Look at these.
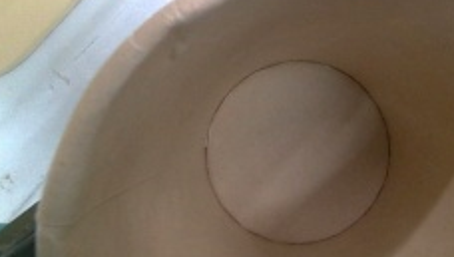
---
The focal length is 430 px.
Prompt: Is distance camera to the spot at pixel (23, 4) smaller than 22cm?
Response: yep

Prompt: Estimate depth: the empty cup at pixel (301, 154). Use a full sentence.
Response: From the viewpoint of this photo, the empty cup at pixel (301, 154) is 12.6cm away.

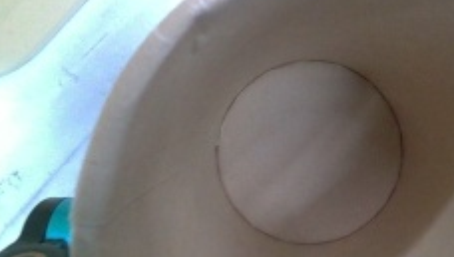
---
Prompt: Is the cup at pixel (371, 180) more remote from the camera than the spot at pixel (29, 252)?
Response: yep

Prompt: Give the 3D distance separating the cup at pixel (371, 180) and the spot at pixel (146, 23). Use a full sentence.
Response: Going straight from the cup at pixel (371, 180) to the spot at pixel (146, 23) covers 7.5cm.

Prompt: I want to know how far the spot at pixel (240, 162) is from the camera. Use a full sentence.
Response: In camera coordinates, the spot at pixel (240, 162) has a depth of 10.7cm.

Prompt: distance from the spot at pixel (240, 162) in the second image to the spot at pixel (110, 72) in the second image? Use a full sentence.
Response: The straight-line distance between the spot at pixel (240, 162) in the second image and the spot at pixel (110, 72) in the second image is 4.7cm.

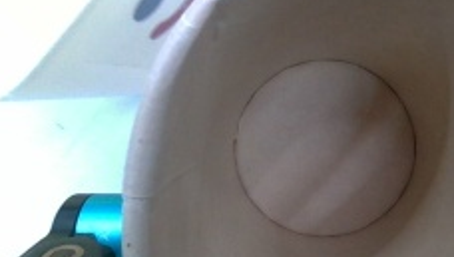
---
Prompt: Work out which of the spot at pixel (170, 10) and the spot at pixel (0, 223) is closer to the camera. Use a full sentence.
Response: Of the spot at pixel (170, 10) and the spot at pixel (0, 223), the one in front from the camera's view is the spot at pixel (170, 10).

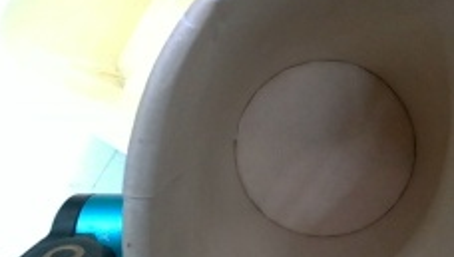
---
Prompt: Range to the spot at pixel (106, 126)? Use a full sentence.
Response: In camera coordinates, the spot at pixel (106, 126) has a depth of 25.9cm.

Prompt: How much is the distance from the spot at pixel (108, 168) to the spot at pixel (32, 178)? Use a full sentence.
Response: The estimated distance from the spot at pixel (32, 178) to the spot at pixel (108, 168) is 6.7cm.

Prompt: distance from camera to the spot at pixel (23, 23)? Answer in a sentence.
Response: The distance from the camera to the spot at pixel (23, 23) comes out to 26.1cm.

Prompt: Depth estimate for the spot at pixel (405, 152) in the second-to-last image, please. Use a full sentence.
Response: The camera sees the spot at pixel (405, 152) in the second-to-last image at a depth of 14.6cm.

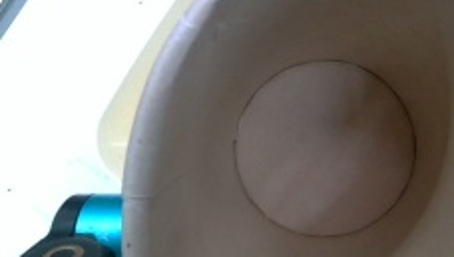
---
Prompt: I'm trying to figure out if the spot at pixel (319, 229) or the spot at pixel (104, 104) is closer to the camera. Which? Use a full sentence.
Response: For the spot at pixel (319, 229) versus the spot at pixel (104, 104), closer to the camera is the spot at pixel (319, 229).

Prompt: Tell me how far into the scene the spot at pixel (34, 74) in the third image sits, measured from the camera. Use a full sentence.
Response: Looking through the camera, the spot at pixel (34, 74) in the third image is about 11.3cm away.

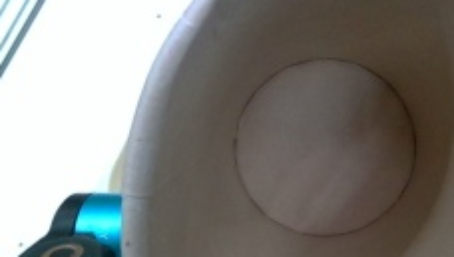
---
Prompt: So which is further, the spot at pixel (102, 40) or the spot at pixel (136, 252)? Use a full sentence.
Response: Between the spot at pixel (102, 40) and the spot at pixel (136, 252), the one lying at greater depth is the spot at pixel (102, 40).

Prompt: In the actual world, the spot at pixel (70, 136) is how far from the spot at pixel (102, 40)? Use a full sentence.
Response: The actual distance between the spot at pixel (70, 136) and the spot at pixel (102, 40) is close to 7.5cm.

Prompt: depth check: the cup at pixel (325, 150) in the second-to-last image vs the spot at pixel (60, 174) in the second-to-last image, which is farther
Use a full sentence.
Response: Between the cup at pixel (325, 150) in the second-to-last image and the spot at pixel (60, 174) in the second-to-last image, the object deeper in the scene is the spot at pixel (60, 174) in the second-to-last image.

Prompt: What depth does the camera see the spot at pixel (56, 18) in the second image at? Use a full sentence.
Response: The spot at pixel (56, 18) in the second image is at a depth of 11.9cm.

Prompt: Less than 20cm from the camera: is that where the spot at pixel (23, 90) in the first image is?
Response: yep

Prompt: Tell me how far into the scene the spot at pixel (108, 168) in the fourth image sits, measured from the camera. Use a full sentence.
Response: From the lens, the spot at pixel (108, 168) in the fourth image is about 39.1cm away.

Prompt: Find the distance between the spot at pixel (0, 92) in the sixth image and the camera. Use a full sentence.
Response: From where the picture was taken, the spot at pixel (0, 92) in the sixth image is about 36.4cm away.

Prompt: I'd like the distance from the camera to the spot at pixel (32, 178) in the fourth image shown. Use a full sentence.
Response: The range from the camera to the spot at pixel (32, 178) in the fourth image shown is 40.2cm.

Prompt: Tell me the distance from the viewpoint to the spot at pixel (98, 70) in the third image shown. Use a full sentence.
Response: The spot at pixel (98, 70) in the third image shown sits 14.3cm from the camera.

